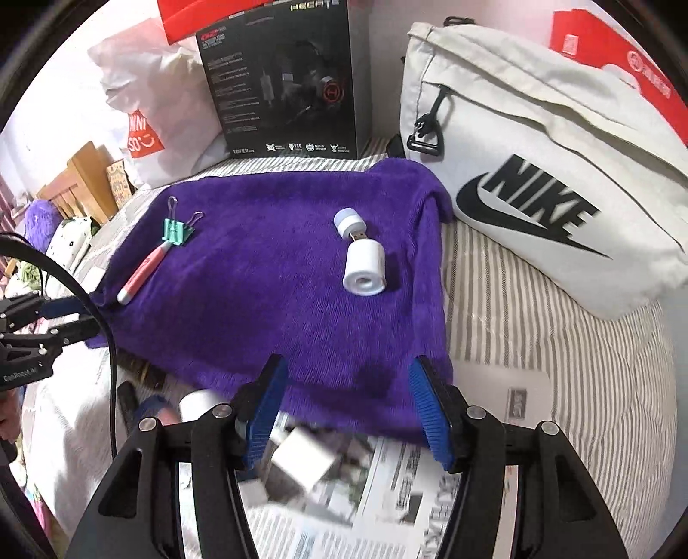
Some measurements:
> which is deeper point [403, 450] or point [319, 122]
point [319, 122]
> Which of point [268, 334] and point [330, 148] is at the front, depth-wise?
point [268, 334]
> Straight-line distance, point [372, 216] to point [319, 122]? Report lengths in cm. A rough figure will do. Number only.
16
